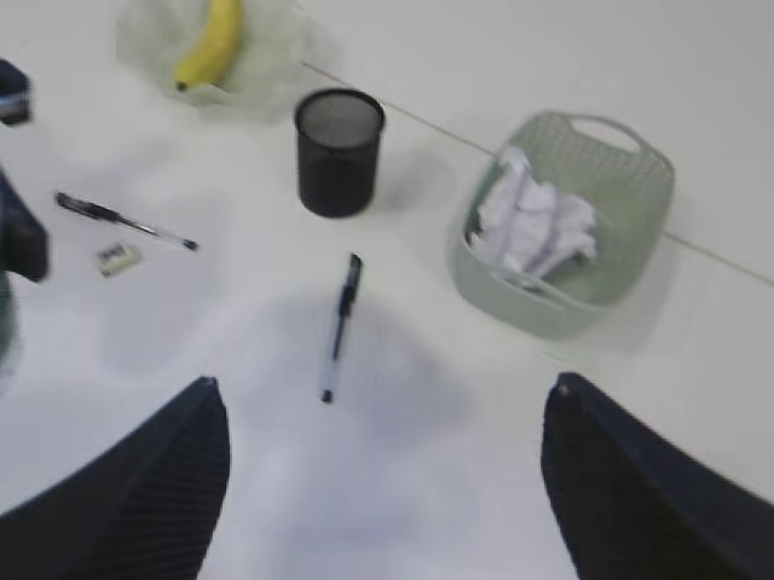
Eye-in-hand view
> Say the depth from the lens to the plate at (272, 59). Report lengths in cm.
About 73 centimetres
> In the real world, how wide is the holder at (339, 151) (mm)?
About 74 millimetres
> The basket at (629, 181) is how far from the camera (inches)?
About 23 inches
